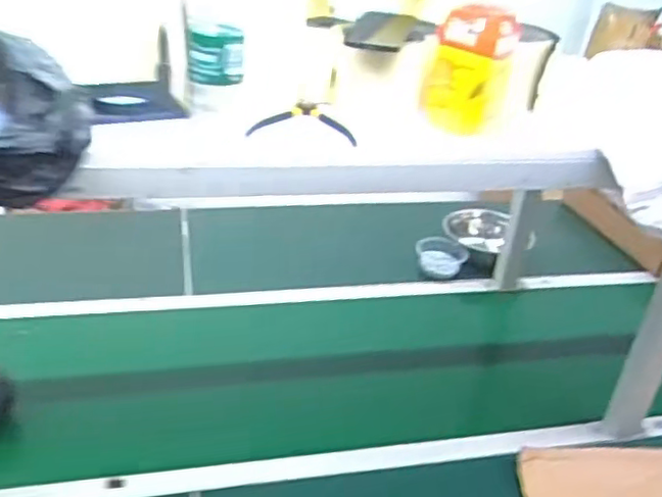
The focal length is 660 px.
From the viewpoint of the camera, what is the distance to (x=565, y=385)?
1.546 m

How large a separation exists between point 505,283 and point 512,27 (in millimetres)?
725

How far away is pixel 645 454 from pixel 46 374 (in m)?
1.017

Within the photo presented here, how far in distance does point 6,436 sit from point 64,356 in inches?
7.19

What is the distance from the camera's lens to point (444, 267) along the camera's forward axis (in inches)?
55.38

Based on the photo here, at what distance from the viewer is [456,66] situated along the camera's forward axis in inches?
30.77

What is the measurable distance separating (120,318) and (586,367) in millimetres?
1020

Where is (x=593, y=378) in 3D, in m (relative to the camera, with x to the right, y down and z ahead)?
(0.591, 0.293, 1.492)

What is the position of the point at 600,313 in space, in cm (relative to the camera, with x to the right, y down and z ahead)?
(58.1, 14.1, 142.6)

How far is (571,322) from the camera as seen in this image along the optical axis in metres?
1.488

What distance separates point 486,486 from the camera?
2.894 feet

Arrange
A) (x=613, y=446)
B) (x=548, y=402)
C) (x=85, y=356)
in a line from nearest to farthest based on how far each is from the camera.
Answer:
(x=613, y=446) < (x=85, y=356) < (x=548, y=402)

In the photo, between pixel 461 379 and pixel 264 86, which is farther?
pixel 461 379

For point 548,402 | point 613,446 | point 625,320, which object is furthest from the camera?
point 548,402

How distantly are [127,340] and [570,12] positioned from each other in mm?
1020

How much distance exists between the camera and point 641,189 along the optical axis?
2.456 feet

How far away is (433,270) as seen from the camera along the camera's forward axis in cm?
139.2

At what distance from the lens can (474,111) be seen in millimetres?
799

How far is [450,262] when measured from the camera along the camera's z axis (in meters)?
1.411

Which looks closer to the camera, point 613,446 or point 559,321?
point 613,446

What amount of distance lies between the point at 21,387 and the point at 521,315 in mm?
1077

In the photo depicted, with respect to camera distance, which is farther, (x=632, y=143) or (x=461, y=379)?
(x=461, y=379)

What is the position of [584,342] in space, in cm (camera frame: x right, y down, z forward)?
(57.1, 21.1, 148.7)
